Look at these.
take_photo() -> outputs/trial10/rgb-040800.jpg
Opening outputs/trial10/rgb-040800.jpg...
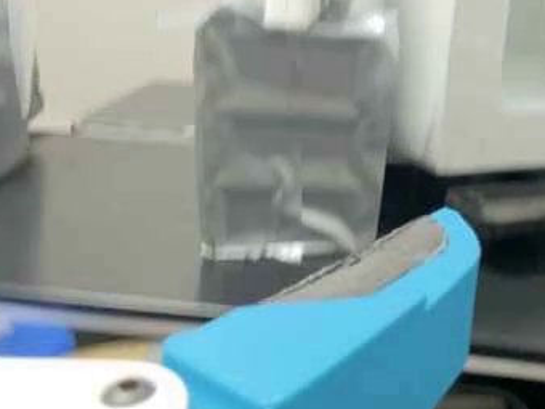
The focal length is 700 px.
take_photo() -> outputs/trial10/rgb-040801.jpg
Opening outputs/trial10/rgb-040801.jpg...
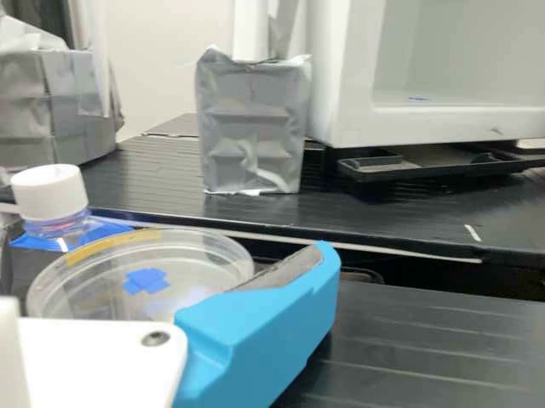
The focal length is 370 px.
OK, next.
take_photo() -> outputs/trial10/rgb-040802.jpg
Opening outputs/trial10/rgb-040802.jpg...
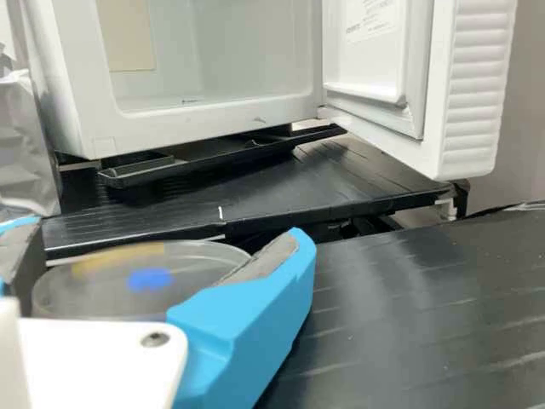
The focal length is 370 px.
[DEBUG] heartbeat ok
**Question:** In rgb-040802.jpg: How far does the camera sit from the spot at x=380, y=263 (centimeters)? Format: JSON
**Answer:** {"estimate_cm": 18.8}

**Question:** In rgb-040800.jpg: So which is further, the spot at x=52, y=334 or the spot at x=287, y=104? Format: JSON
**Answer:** {"estimate": "spot at x=287, y=104"}

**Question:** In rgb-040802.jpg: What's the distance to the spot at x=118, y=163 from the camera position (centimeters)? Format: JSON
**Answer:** {"estimate_cm": 36.4}

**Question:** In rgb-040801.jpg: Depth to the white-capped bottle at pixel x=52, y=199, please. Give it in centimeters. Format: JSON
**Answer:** {"estimate_cm": 23.2}

